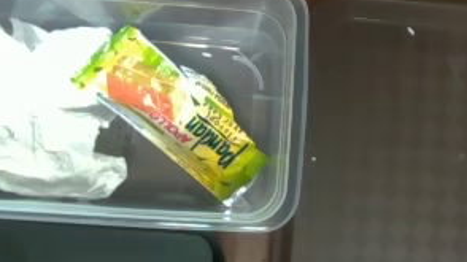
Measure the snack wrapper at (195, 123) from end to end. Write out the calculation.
True size ≈ 13.0 cm
Endpoints: (102, 50), (256, 172)
Size in the image = sqrt((256 - 102)^2 + (172 - 50)^2) = 196 px
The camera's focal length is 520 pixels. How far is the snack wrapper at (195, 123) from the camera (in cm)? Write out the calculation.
Depth = focal length * true size / size in the image = 520 * 13.0 / 196 = 34.5 cm
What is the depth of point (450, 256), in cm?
35.9
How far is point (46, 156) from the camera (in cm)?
34.1
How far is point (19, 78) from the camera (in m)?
0.337
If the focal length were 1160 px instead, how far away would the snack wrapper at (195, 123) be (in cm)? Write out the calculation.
Depth = focal length * true size / size in the image = 1160 * 13.0 / 196 = 76.9 cm
